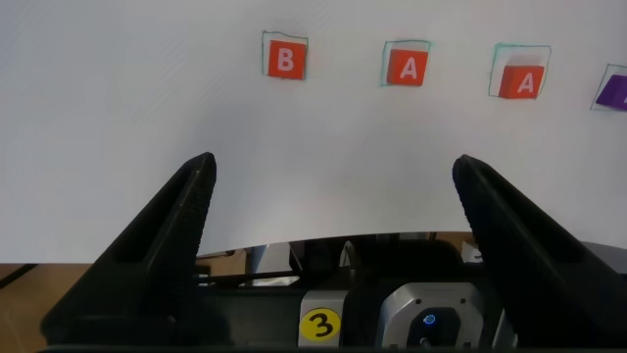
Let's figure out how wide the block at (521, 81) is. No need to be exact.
3 cm

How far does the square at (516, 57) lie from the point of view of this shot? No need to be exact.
30 cm

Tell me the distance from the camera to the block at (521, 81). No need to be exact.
29 cm

